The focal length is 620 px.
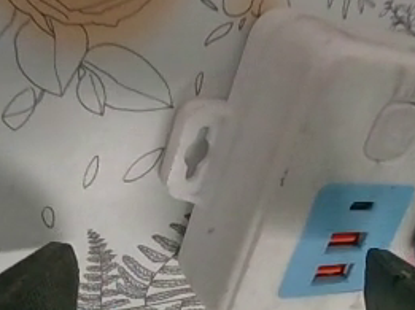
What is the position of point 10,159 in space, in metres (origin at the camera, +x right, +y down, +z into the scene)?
(-0.044, 0.001, 0.141)

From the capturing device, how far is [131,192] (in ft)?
0.524

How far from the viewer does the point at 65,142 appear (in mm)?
145

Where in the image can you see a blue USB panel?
(355, 251)

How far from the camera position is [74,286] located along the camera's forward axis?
0.144 m

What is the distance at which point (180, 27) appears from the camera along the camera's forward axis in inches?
5.68

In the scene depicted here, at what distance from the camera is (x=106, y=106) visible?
0.145m

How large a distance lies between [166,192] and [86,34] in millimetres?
49

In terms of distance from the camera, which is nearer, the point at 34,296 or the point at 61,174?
the point at 34,296

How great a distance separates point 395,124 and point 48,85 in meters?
0.080

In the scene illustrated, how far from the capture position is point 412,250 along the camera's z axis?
0.174 m

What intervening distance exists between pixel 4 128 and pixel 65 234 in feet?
0.111

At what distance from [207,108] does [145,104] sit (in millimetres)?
16

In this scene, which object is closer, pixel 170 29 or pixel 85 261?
pixel 170 29

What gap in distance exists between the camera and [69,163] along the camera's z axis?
0.148m

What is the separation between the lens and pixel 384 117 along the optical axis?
0.143 m

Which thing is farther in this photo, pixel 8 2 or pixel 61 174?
pixel 61 174

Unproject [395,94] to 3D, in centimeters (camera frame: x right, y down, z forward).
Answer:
(4.2, -1.4, 14.1)
